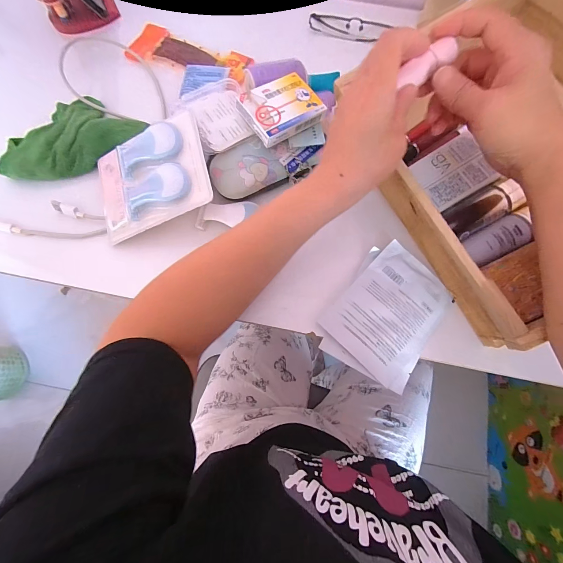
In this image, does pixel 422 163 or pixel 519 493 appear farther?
pixel 519 493

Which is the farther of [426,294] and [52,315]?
[52,315]

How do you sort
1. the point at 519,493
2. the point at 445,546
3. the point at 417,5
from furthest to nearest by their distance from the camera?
the point at 519,493 > the point at 417,5 > the point at 445,546

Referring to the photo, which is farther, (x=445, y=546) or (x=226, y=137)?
(x=226, y=137)

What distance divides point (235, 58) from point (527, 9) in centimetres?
34.9

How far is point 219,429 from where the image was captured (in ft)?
1.384

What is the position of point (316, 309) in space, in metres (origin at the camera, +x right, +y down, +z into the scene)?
(0.037, 0.029, 0.290)

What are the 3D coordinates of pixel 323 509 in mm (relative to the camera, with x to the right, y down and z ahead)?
(30, 162, 195)

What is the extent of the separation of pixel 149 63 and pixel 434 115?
0.375 meters

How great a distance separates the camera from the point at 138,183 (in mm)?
286

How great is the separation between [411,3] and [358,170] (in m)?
0.408

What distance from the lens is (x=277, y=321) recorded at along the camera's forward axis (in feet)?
0.950

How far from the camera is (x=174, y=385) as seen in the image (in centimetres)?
22.5

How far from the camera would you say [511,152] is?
0.211m

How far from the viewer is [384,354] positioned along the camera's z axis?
282 millimetres

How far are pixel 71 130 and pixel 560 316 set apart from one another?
50.4 cm

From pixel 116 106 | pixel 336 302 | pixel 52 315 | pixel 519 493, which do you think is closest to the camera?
pixel 336 302

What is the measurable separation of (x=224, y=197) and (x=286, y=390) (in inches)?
14.00

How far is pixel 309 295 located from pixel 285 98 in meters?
0.212

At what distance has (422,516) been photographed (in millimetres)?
214

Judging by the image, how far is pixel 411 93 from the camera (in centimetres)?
23.1

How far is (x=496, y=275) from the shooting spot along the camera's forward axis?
257 millimetres

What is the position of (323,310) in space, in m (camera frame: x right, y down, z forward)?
(0.044, 0.031, 0.290)
